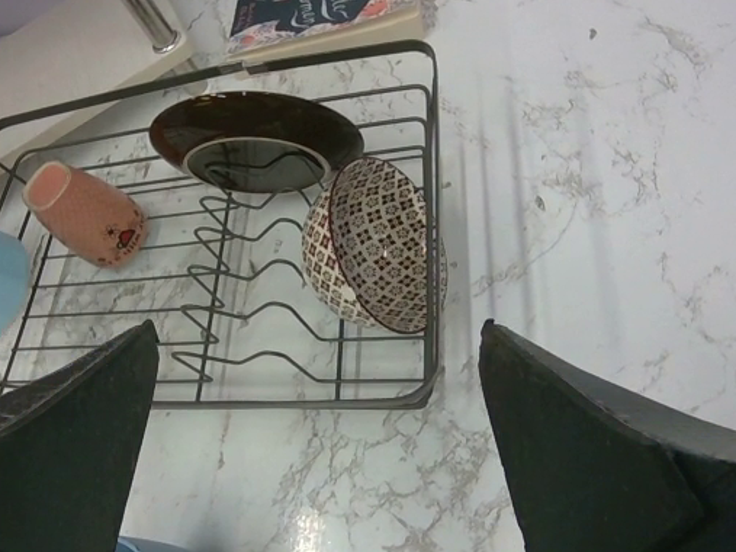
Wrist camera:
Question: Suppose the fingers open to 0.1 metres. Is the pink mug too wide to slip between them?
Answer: no

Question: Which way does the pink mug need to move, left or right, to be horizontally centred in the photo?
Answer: right

